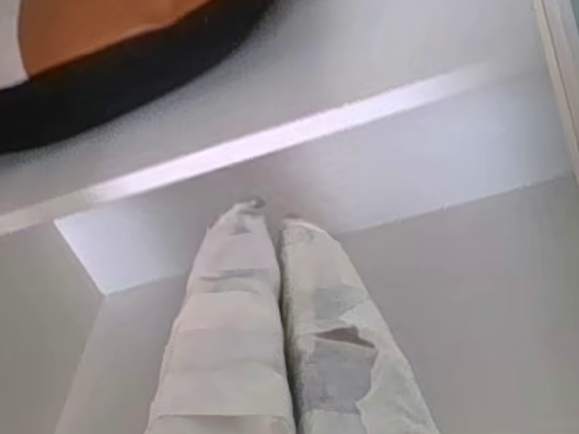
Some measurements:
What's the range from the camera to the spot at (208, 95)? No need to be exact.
~674 millimeters
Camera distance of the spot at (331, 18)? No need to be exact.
~690 millimeters
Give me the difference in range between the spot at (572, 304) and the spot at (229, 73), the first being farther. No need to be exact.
~266 millimeters
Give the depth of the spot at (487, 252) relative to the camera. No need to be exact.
~1065 millimeters
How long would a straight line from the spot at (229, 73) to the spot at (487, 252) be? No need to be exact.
~492 millimeters
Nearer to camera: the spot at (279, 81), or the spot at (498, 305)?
The spot at (279, 81)
